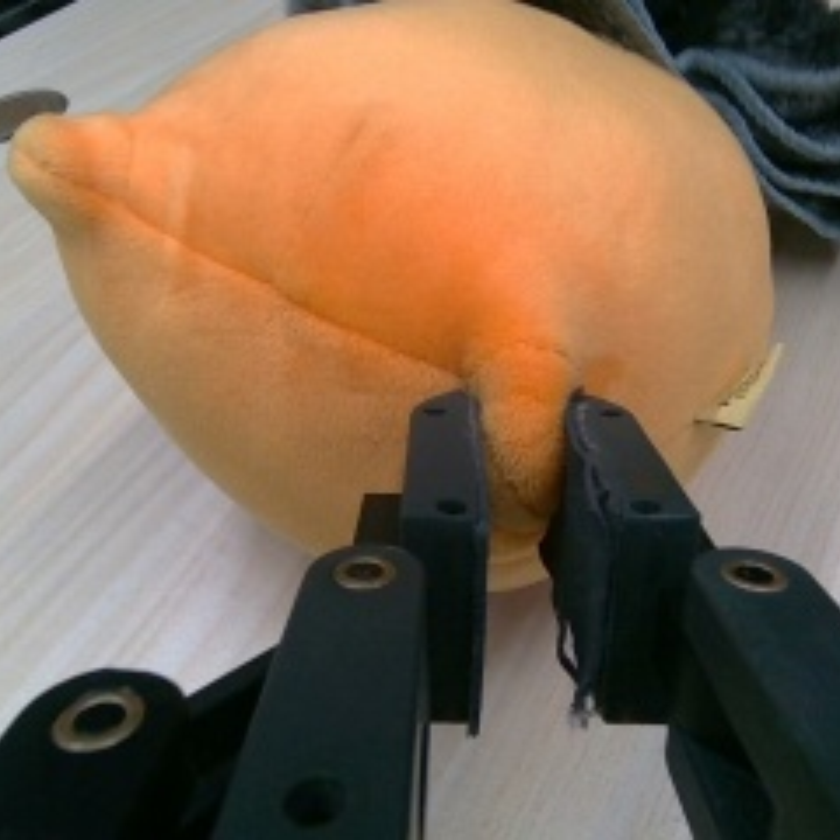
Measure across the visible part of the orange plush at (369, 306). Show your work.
True size ~ 11.2 cm
Edge pixels: (158, 415), (721, 126)
Size in the image = sqrt((721 - 158)**2 + (415 - 126)**2) = 633 px
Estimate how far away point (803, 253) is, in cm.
24.1
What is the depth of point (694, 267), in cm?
13.0
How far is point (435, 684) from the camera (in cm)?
8.0
